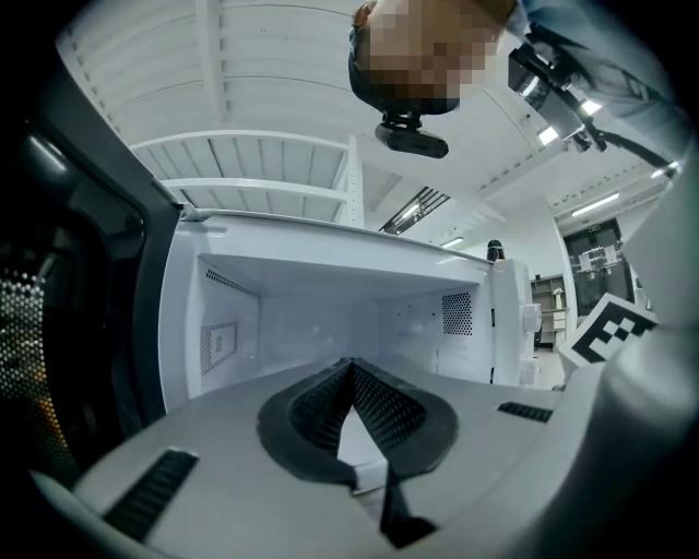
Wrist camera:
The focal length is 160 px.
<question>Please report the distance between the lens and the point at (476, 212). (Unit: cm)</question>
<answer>Around 263.8 centimeters.</answer>
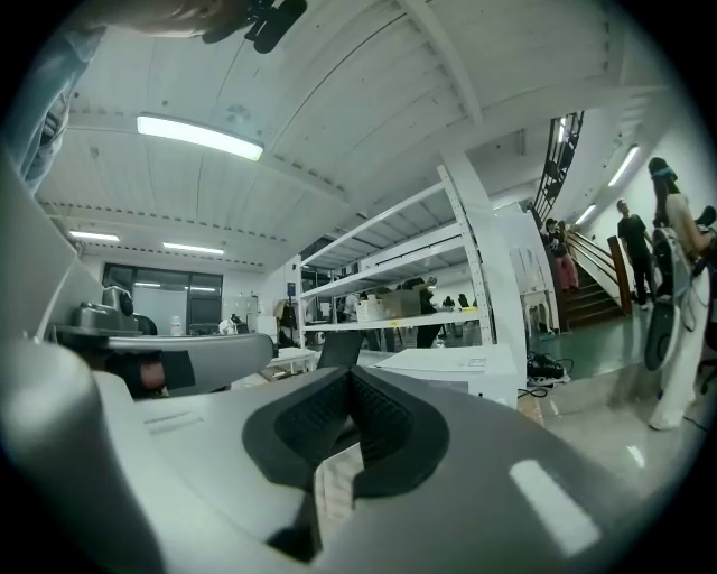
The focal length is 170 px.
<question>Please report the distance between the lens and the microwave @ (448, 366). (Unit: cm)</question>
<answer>Around 41.9 centimeters.</answer>
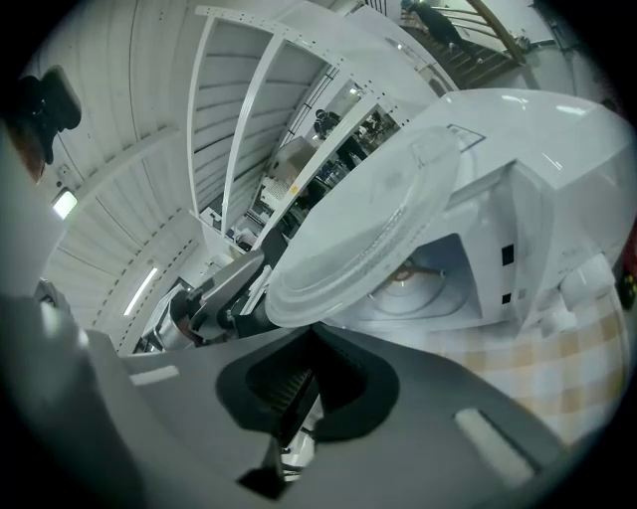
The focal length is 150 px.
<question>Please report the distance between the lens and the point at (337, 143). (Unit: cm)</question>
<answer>Around 51.8 centimeters.</answer>
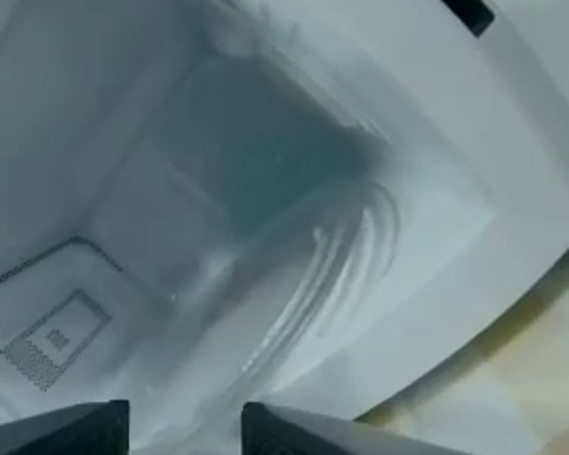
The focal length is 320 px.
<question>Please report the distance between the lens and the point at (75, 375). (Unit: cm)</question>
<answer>Around 23.4 centimeters.</answer>
